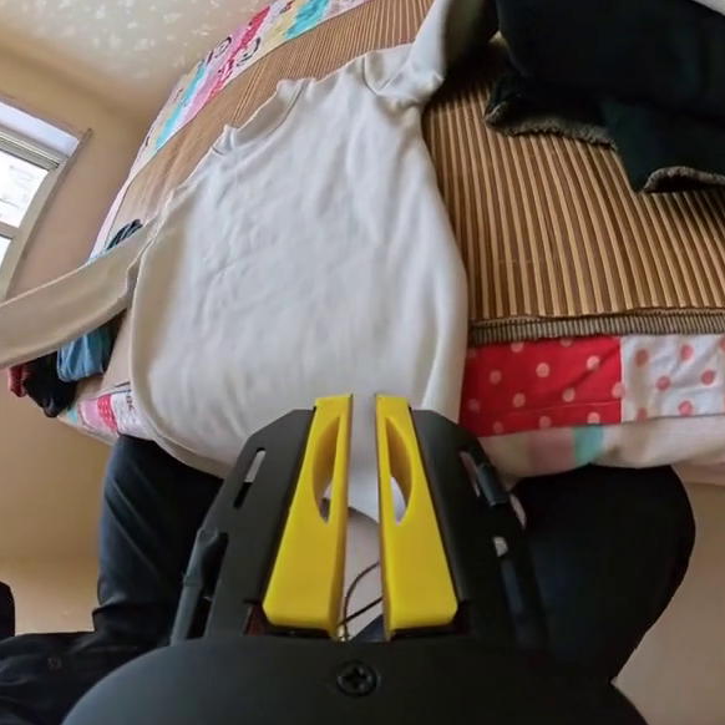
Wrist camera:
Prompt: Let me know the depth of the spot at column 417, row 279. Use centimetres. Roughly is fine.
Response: 24

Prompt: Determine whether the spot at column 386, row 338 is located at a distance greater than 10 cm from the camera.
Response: yes

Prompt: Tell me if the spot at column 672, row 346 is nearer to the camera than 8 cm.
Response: no

